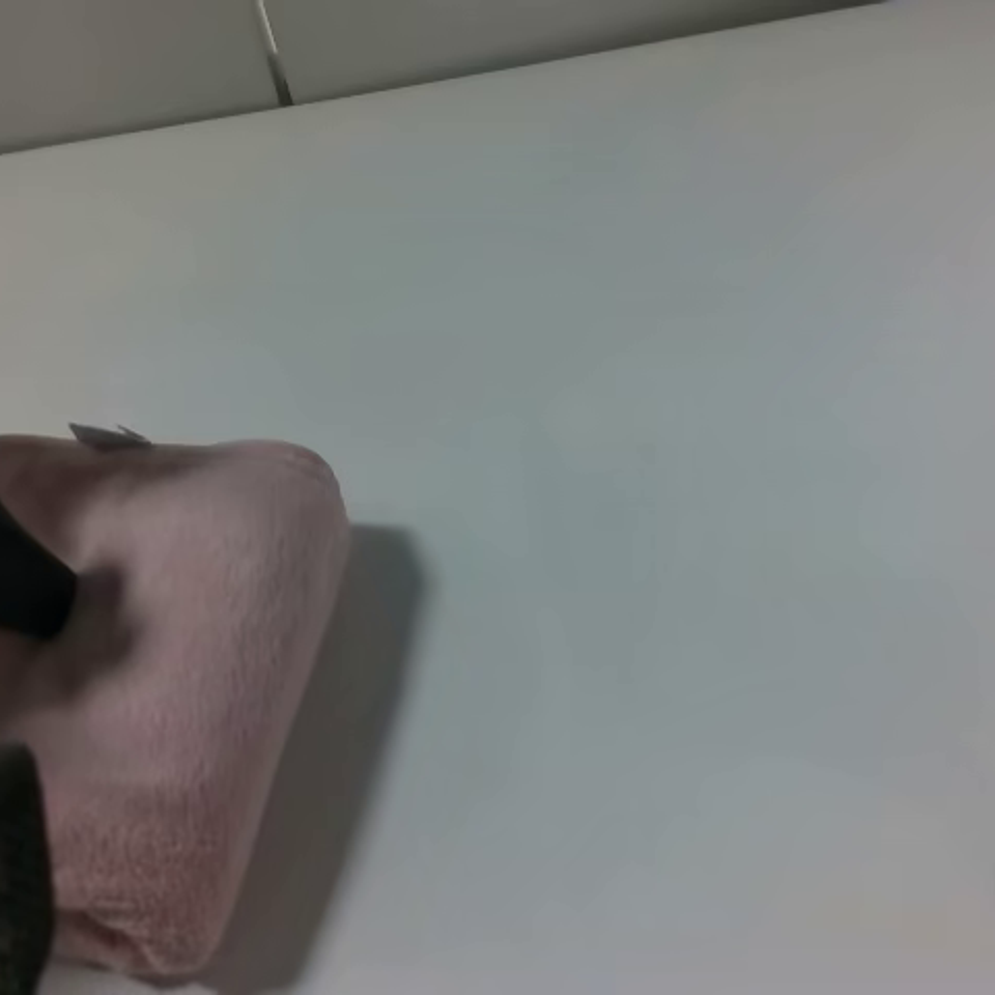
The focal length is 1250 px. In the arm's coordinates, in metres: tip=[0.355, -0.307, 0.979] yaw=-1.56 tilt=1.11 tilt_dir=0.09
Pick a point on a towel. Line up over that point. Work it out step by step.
Towel: at (175, 687)
Where the gripper would land: below the picture
Error right in the picture ≈ -0.118 m
Error up in the picture ≈ 0.138 m
Picture right, in the arm's axes = (cos(yaw), sin(yaw)) = (cos(-1.56), sin(-1.56)) = (0.011, -1.000)
Picture up, in the arm's axes = (-sin(yaw), cos(yaw)) = (1.000, 0.011)
Move = error right · picture right + error up · picture up = -0.118 · (0.011, -1.000) + 0.138 · (1.000, 0.011) = (0.137, 0.120) m
Target = tip + move = (0.355, -0.307) + (0.137, 0.120) = (0.492, -0.187) m
Length of the move = √(0.137² + 0.120²) = 0.182 m
Already lined up (within 0.02 m)? 0.182 ≥ 0.02, so no
